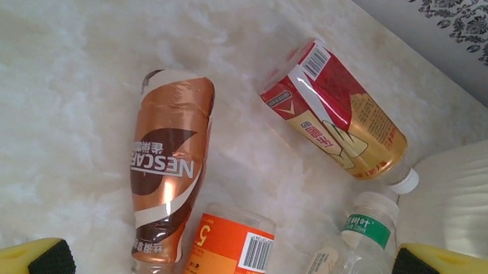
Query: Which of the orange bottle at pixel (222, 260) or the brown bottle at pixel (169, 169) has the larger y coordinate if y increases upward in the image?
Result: The brown bottle.
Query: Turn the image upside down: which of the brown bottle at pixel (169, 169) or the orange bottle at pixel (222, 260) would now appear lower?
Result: The brown bottle.
